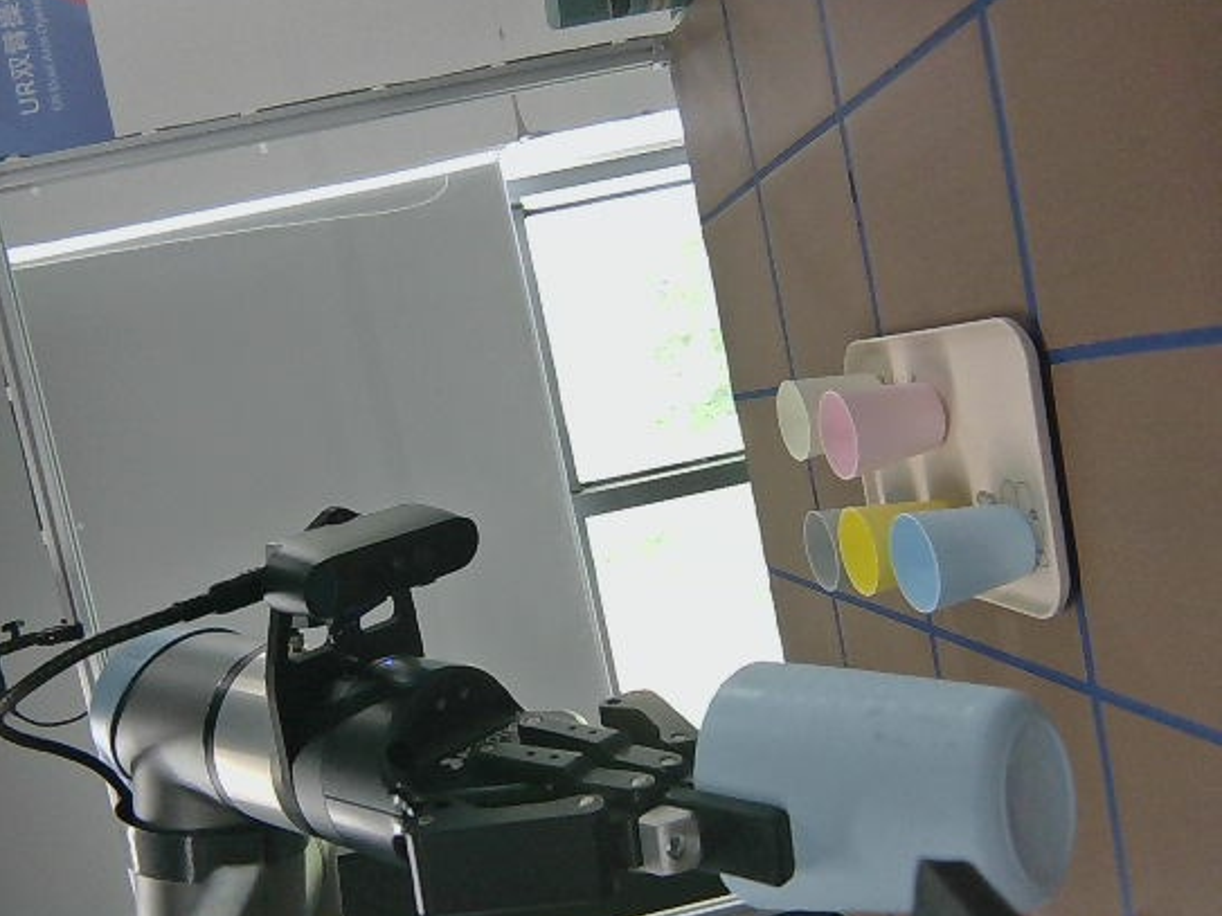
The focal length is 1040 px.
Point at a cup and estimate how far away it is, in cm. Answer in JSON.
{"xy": [955, 554], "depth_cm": 74.7}
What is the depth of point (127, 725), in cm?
44.4
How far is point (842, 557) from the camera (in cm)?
92.2
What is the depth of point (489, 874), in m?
0.300
